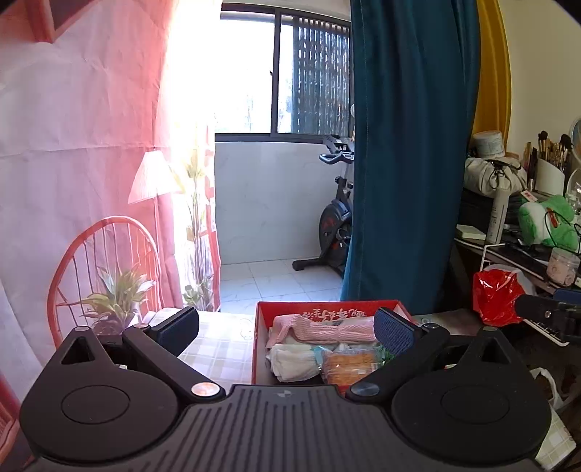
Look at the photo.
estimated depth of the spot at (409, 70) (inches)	18
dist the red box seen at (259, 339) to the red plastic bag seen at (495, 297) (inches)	20
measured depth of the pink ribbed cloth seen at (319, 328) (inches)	18
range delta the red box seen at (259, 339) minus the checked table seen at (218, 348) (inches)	-5
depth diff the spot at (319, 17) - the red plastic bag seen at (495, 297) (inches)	53
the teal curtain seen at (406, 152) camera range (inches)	22
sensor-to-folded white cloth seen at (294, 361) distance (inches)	16
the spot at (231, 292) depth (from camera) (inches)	71
